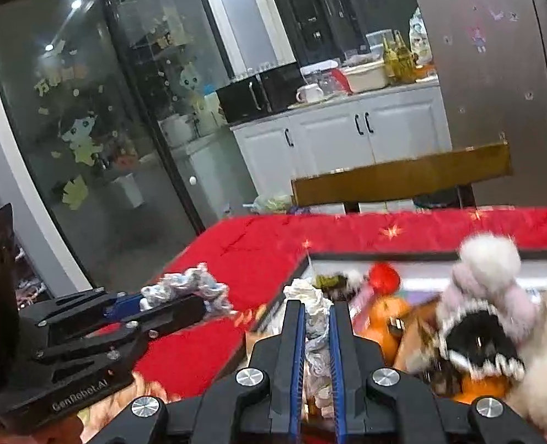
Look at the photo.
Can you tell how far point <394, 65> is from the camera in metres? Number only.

1.45

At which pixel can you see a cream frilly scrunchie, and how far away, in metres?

<311, 301>, 0.13 m

